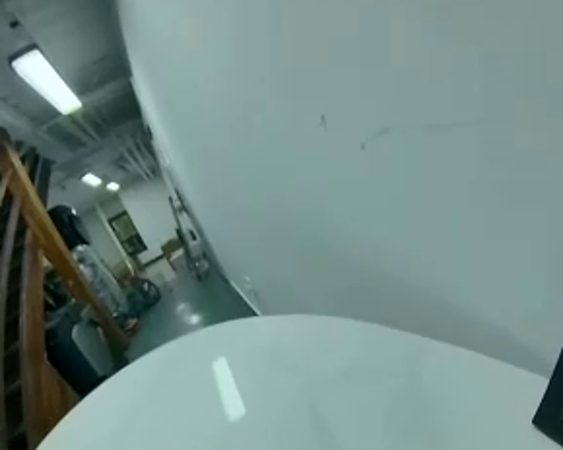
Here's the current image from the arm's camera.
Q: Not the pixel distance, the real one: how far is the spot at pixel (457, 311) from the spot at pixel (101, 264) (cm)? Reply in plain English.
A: The Euclidean distance from the spot at pixel (457, 311) to the spot at pixel (101, 264) measures 345.3 centimetres.
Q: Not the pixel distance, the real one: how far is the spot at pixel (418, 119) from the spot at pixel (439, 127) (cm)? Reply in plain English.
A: The Euclidean distance from the spot at pixel (418, 119) to the spot at pixel (439, 127) measures 2.1 centimetres.
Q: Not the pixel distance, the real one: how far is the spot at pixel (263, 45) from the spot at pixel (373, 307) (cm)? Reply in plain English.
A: The Euclidean distance from the spot at pixel (263, 45) to the spot at pixel (373, 307) measures 37.5 centimetres.
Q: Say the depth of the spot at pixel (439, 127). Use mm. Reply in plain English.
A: From the lens, the spot at pixel (439, 127) is about 198 millimetres away.
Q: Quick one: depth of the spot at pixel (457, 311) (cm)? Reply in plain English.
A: The spot at pixel (457, 311) sits 23.1 centimetres from the camera.
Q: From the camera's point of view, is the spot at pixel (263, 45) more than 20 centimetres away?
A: Yes.
